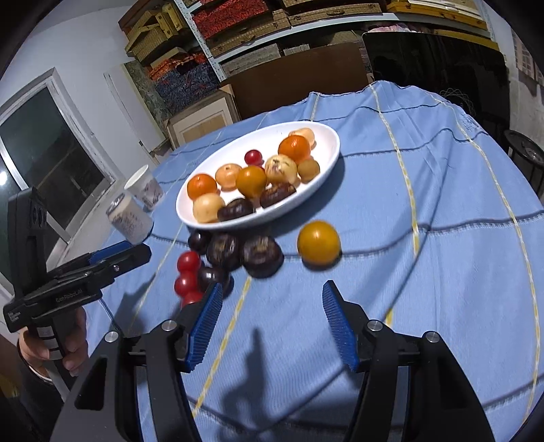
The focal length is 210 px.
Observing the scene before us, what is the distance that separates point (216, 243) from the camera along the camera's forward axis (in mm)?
218

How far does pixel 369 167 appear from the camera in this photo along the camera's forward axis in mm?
240

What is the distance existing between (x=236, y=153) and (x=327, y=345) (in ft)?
1.158

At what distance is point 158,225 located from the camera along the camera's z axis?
349mm

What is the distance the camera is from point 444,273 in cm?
12.4

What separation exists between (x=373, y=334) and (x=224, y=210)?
0.198 meters

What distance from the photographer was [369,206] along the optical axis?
203 mm

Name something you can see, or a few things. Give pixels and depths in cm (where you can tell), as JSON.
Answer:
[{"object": "white oval plate", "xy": [326, 159]}, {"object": "pale drink can", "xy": [129, 221], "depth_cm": 30.8}, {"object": "white paper cup", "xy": [145, 188], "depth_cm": 37.2}, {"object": "yellow tomato", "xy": [319, 242], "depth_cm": 16.2}]

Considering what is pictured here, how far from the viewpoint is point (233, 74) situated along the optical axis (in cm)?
107.1

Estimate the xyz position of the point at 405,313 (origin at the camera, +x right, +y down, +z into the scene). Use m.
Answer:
(0.098, 0.060, 0.124)

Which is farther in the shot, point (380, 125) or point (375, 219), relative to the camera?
point (380, 125)

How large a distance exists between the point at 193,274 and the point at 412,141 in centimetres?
34.4

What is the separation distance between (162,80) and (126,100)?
34.0cm

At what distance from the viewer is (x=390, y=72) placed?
0.722m

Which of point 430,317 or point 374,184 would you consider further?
point 374,184

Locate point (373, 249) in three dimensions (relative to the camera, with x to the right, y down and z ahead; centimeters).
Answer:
(8.8, 1.6, 17.0)

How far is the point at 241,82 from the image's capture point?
1.066 metres

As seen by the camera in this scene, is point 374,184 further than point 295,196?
Yes
